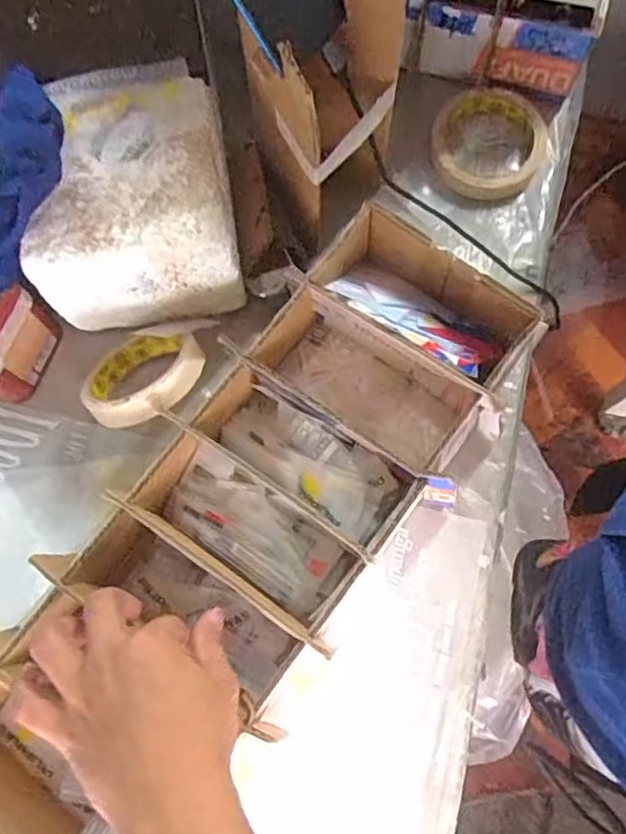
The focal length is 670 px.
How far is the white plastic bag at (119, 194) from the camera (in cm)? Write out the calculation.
Edge pixels: (133, 66), (133, 327)
True span ≈ 19.8 cm
Apparent span = 327 − 66 = 261 px
Depth = focal length × true span / apparent span = 670 × 19.8 / 261 = 50.8 cm
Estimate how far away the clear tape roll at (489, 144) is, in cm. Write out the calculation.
Edge pixels: (430, 144), (548, 144)
True span ≈ 9.9 cm
Apparent span = 548 − 430 = 118 px
Depth = focal length × true span / apparent span = 670 × 9.9 / 118 = 56.2 cm
